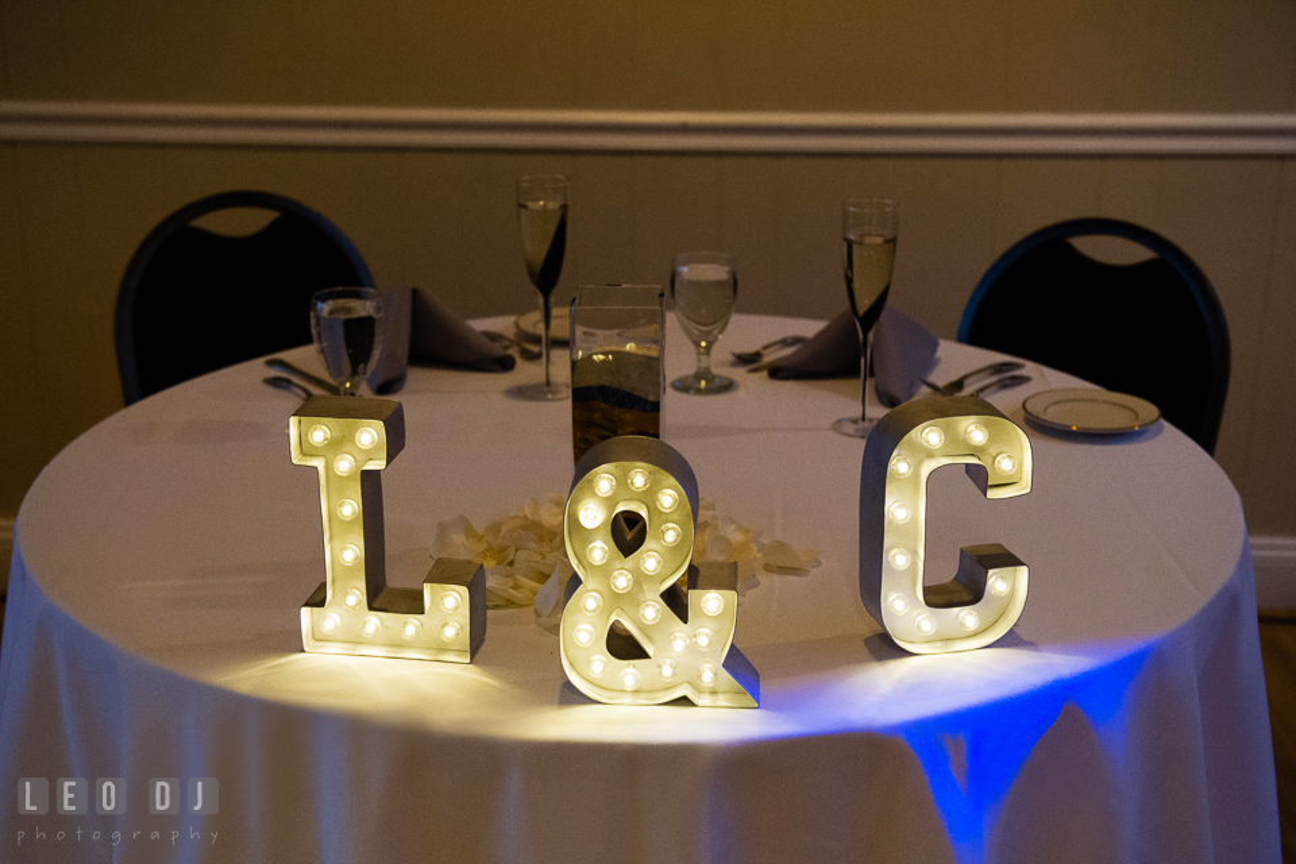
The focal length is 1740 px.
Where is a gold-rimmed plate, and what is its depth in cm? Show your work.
Location: (1091, 411)
Opposite edges: (1022, 407), (1160, 415)
Apparent size = √((1160 - 1022)² + (415 - 407)²) = 138 px
Physical size ≈ 13.7 cm
Distance from the camera = focal length · physical size / apparent size = 1740 · 13.7 / 138 = 172.7 cm
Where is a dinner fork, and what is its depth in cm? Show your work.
Location: (974, 374)
Opposite edges: (932, 389), (1025, 363)
Apparent size = √((1025 - 932)² + (389 - 363)²) = 97 px
Physical size ≈ 10.1 cm
Distance from the camera = focal length · physical size / apparent size = 1740 · 10.1 / 97 = 181.2 cm
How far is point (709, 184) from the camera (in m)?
2.829
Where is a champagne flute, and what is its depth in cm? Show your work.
Location: (866, 285)
Opposite edges: (857, 436), (871, 199)
Apparent size = √((871 - 857)² + (436 - 199)²) = 237 px
Physical size ≈ 23.1 cm
Distance from the camera = focal length · physical size / apparent size = 1740 · 23.1 / 237 = 169.6 cm
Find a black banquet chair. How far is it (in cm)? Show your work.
Location: (1110, 319)
Opposite edges: (988, 270), (1226, 370)
Apparent size = √((1226 - 988)² + (370 - 270)²) = 258 px
Physical size ≈ 33.1 cm
Distance from the camera = focal length · physical size / apparent size = 1740 · 33.1 / 258 = 223.2 cm
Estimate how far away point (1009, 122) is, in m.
2.743
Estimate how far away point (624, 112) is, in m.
2.776
